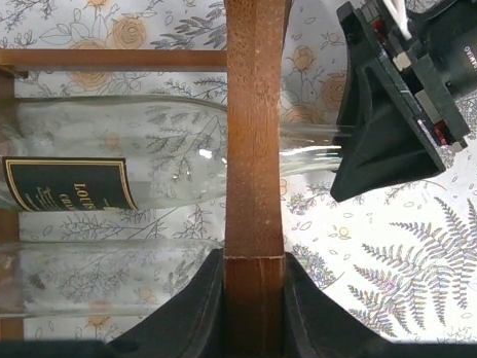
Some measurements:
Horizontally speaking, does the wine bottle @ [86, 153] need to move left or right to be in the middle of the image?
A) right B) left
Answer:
A
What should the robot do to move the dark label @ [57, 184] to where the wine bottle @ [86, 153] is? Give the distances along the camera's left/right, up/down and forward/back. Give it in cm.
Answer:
right 1.8 centimetres, up 1.9 centimetres and forward 0.2 centimetres
